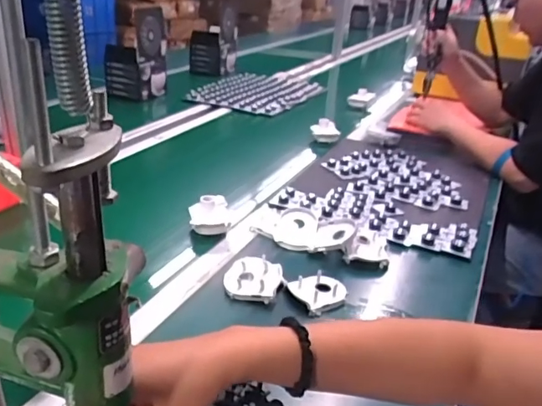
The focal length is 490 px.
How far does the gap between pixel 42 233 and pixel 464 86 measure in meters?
1.317

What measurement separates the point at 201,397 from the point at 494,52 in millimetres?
1563

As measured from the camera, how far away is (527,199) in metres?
1.125

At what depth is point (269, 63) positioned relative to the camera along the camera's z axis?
7.975ft

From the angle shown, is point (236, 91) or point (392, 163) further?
point (236, 91)

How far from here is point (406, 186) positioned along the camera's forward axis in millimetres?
1040

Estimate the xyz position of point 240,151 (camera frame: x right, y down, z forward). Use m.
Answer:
(-0.104, -0.162, 1.546)

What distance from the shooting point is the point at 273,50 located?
2.693m

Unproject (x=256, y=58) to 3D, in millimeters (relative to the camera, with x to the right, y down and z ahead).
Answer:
(-83, -744, 2526)

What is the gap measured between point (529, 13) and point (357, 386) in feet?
3.321

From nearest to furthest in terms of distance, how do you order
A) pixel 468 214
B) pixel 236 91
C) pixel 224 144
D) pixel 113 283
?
1. pixel 113 283
2. pixel 468 214
3. pixel 224 144
4. pixel 236 91

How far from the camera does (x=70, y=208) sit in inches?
9.19

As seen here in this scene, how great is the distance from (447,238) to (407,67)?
145.0cm

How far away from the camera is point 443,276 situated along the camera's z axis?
774 mm

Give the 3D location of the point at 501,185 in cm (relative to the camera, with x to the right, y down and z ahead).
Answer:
(48.1, -3.6, 110.5)

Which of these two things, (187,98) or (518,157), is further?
(187,98)

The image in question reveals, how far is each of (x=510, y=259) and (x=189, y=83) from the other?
1.341m

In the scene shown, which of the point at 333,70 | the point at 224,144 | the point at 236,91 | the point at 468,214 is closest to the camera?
the point at 468,214

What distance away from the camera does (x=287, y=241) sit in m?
0.805

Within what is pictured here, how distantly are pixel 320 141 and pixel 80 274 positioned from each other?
1.076m

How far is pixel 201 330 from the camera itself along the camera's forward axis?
2.058 ft

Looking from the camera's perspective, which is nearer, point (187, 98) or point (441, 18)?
point (441, 18)

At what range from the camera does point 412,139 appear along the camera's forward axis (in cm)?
127.4
